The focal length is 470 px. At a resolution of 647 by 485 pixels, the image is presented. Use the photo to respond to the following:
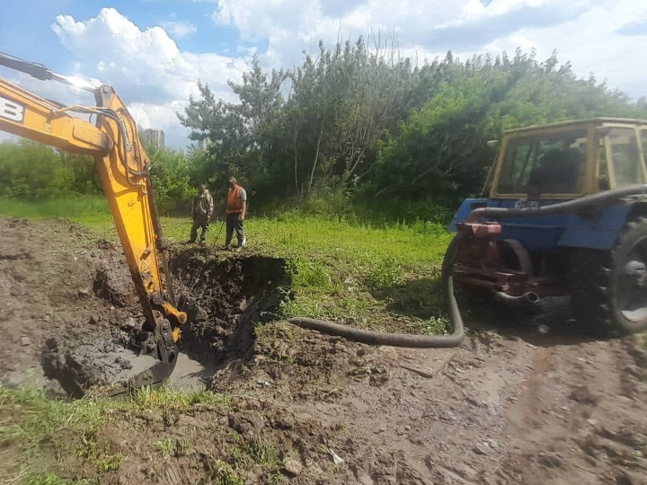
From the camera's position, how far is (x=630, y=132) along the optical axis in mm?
5693

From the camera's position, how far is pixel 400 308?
19.7 ft

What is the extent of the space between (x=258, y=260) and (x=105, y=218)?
5698mm

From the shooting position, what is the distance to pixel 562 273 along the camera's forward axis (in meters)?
5.80

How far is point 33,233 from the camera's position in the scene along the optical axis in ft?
26.5

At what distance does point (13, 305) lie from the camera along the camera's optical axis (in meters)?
6.36

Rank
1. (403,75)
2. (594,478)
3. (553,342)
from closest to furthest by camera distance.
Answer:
(594,478) → (553,342) → (403,75)

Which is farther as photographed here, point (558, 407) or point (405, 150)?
point (405, 150)

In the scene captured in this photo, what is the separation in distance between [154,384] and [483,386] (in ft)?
10.8

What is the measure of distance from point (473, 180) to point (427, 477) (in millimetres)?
14981

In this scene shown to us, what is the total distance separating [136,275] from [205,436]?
2.22 m

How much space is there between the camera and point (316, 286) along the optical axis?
22.1ft

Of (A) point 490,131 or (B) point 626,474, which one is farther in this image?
(A) point 490,131

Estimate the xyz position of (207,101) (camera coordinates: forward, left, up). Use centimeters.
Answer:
(1901, 477, 577)

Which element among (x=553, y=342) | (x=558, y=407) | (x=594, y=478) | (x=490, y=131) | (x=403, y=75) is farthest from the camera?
(x=403, y=75)

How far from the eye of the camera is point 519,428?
143 inches

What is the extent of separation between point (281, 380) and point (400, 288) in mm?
2961

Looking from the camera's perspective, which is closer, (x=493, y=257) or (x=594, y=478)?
(x=594, y=478)

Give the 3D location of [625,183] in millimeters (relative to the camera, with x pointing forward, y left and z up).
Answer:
(5564, -3560, 694)

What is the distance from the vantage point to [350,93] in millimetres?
17110

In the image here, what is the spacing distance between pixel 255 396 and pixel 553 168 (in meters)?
4.58

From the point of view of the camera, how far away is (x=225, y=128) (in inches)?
755

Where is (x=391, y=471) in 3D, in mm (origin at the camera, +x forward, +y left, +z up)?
(2946, -426, -1442)
